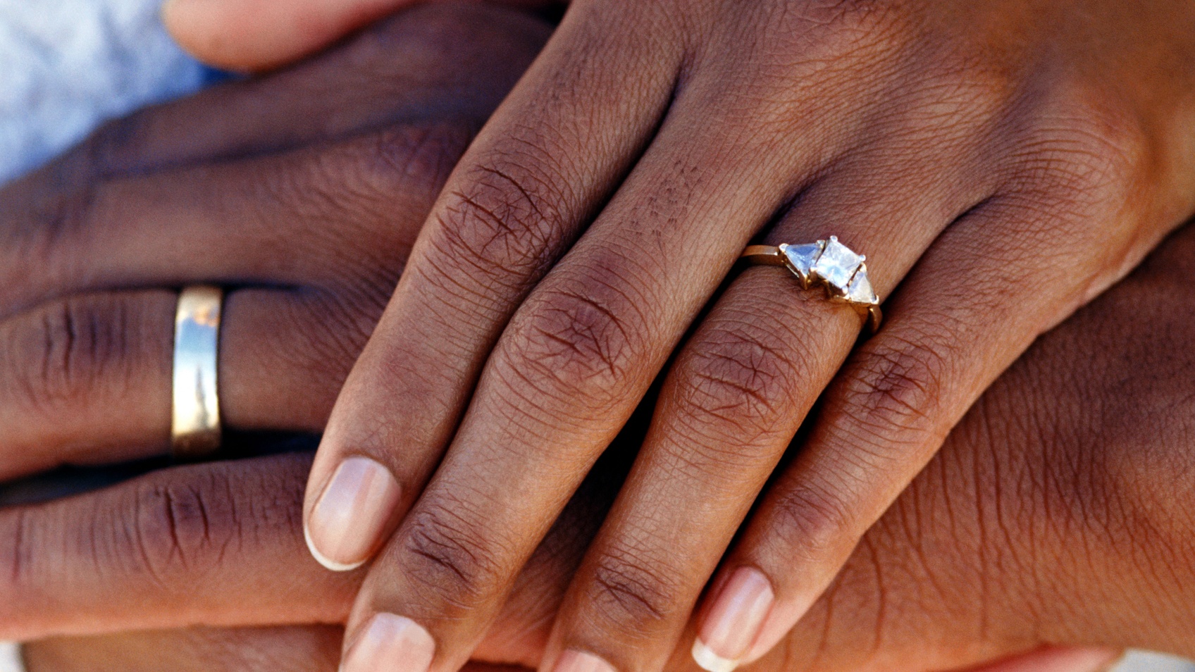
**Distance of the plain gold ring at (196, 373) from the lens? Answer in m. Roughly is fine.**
Its depth is about 0.16 meters.

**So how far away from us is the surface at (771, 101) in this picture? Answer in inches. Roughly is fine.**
It's roughly 6 inches from the lens.

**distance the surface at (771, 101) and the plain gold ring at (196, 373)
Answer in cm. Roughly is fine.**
Somewhere around 7 centimeters.

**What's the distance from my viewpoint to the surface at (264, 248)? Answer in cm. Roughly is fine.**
The depth is 17 centimeters.

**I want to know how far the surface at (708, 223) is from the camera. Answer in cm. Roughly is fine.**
Its depth is about 15 centimeters.

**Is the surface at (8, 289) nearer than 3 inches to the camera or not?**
no

